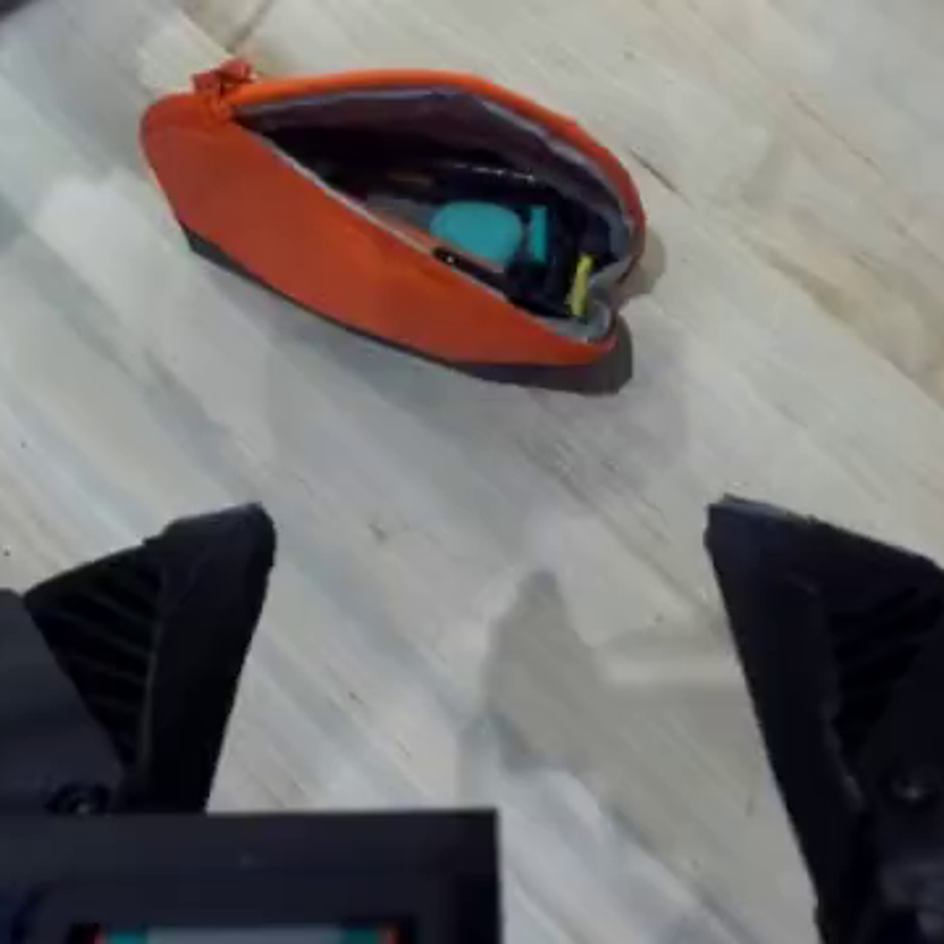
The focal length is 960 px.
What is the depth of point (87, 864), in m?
0.097
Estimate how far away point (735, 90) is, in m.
0.439
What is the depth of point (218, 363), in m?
0.476
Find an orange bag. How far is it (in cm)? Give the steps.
Pixel: (439, 302)
Opposite edges: (150, 109), (623, 279)
Size in pixels = sqrt((623 - 150)^2 + (279 - 109)^2) = 503 px
Actual size ≈ 21.5 cm
Distance from the camera = focal length * actual size / size in pixels = 960 * 21.5 / 503 = 41.0 cm
